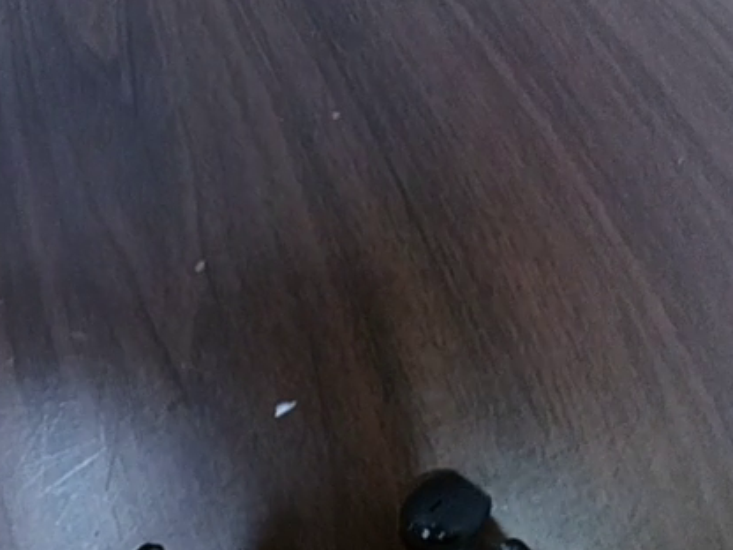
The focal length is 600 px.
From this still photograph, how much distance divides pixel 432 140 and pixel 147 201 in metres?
0.07

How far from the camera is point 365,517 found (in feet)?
0.38

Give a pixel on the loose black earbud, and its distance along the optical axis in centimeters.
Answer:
(444, 517), 10.4 centimeters

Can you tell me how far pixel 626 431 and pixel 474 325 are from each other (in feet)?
0.13

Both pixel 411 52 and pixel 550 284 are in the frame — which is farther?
pixel 411 52

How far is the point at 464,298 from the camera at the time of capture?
12.8 centimetres

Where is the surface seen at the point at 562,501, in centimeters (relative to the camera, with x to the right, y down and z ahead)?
(4.1, 4.6, 11.3)

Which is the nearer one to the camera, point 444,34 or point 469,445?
point 469,445

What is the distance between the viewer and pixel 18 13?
0.17m

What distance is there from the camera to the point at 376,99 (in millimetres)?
146

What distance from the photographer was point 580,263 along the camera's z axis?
0.13 meters

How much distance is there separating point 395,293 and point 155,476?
6.6 cm

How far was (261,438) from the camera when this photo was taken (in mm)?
121

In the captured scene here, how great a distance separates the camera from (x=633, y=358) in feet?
0.40

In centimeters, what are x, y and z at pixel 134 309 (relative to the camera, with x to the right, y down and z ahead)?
(-5.4, 0.8, 13.2)

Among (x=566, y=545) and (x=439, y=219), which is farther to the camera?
(x=439, y=219)

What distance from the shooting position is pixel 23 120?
15.4cm

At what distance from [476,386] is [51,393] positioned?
0.10 meters
